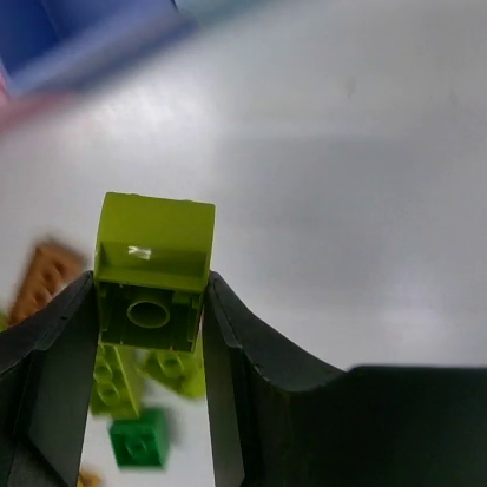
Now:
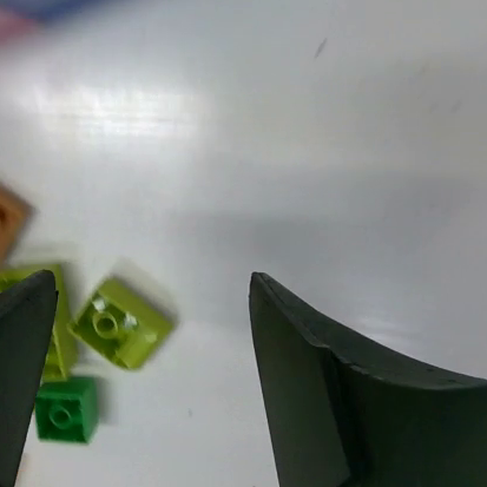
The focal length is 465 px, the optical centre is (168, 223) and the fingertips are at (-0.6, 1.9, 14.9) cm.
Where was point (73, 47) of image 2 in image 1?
[110, 106]
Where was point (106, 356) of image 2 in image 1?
[173, 390]
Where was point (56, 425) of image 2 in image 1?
[133, 457]
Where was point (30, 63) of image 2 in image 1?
[70, 124]
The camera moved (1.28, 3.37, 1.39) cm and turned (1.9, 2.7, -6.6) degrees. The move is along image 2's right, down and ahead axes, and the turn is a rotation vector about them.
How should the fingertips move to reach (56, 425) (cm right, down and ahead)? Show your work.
Same point in image 1: (133, 457)
Lens distortion: small
Without the rotation = (133, 457) rotated by (-1.9, -2.7, 6.6) degrees = (82, 471)
Shift in y = 471 - 425 = 46 px
Pixels from centre = 471 - 223 = 248 px
Depth = (focal length · move down - pixels from centre · move ahead) / shift = (465 · 3.37 - 248 · 1.39) / 46 = (1567.05 - 344.72) / 46 = 1222.33 / 46 = 26.6 cm
Right of the camera = (x - centre x) · depth / focal length = (56 - 168) · 26.6 / 465 = -6.4 cm
Down from the camera = (y - centre y) · depth / focal length = (425 - 223) · 26.6 / 465 = 11.6 cm
Offset = (right, down, depth) - fingertips = (-6.4, 11.6, 26.6) - (-0.6, 1.9, 14.9) = (-5.8, 9.7, 11.7) cm
Between the fingers? no
